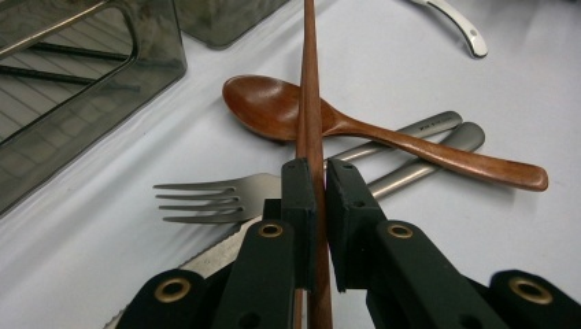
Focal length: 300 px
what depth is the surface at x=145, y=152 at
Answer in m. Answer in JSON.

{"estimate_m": 0.162}

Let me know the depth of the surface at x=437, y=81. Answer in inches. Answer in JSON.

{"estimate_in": 8.7}

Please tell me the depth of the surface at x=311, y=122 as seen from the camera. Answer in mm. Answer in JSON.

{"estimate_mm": 125}

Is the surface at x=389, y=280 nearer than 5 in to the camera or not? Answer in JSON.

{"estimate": true}

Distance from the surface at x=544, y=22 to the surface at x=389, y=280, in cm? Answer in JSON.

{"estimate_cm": 35.7}

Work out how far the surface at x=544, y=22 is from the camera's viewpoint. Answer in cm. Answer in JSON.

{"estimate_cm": 28.6}

